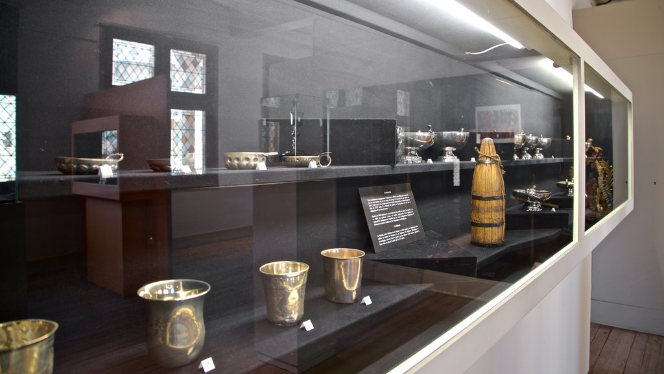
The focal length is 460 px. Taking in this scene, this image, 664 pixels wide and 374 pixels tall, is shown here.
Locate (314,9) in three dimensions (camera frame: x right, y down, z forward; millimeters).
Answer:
(-25, -261, 670)

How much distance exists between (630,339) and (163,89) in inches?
134

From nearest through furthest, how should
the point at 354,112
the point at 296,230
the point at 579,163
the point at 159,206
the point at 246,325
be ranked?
the point at 159,206 < the point at 246,325 < the point at 296,230 < the point at 354,112 < the point at 579,163

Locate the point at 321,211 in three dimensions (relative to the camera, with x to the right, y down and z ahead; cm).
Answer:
(-2, 4, 69)

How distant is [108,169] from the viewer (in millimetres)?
363

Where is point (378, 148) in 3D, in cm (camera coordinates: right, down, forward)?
(8, -7, 81)

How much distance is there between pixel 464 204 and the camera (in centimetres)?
103

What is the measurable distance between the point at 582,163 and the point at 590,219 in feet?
0.94

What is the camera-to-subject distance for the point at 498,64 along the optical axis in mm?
1001

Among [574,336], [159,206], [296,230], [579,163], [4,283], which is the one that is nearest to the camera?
[4,283]

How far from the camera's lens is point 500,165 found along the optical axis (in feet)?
3.63

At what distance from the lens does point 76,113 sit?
36 centimetres

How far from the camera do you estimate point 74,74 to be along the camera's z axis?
1.18 ft

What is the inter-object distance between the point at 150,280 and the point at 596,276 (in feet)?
11.3

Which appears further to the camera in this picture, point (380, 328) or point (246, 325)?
point (380, 328)

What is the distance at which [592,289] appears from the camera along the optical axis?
10.4 feet

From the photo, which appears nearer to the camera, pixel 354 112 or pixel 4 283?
pixel 4 283

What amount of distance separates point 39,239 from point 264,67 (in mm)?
332

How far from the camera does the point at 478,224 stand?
3.39ft

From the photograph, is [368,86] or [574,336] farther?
[574,336]

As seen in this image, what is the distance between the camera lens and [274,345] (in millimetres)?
513

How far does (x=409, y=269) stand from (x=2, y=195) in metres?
0.61

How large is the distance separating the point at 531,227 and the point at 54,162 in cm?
109
